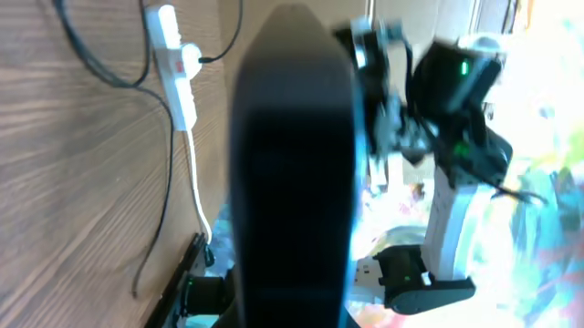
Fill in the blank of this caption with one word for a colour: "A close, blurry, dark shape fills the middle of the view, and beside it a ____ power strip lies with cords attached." White
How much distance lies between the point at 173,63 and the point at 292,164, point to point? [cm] Approximately 48.4 cm.
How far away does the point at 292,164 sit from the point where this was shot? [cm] The camera is 4.5 cm from the point at 292,164.
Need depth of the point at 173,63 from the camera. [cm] Around 46.3 cm.
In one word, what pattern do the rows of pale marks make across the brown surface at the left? Stripes
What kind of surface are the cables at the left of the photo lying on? They are lying on a brown surface that looks like wood.
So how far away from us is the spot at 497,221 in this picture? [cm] Roughly 113.4 cm from the viewpoint.
